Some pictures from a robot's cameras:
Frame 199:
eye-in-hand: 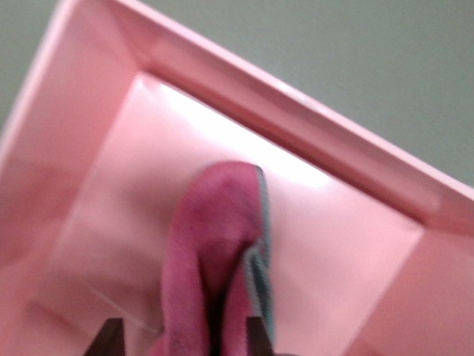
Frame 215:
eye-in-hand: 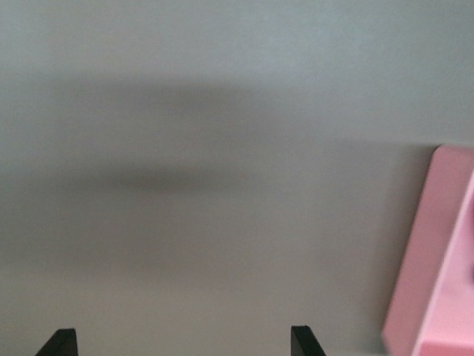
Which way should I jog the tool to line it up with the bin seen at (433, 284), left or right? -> Right.
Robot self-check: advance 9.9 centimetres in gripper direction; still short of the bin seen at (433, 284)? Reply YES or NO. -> YES.
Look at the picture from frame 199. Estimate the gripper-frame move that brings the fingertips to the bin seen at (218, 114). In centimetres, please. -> Right 1.7 centimetres / up 10.7 centimetres / forward 9.0 centimetres.
